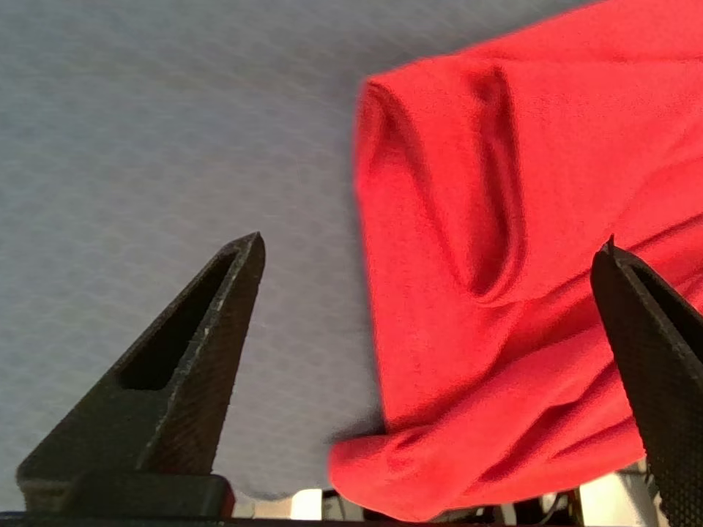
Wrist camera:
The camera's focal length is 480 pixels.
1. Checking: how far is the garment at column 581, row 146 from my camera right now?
145mm
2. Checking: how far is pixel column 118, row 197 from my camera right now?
157mm
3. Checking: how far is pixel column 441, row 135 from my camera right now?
138mm
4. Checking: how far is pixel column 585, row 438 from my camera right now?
177mm
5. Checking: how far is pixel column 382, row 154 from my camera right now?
149mm
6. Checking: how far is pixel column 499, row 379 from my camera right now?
167mm
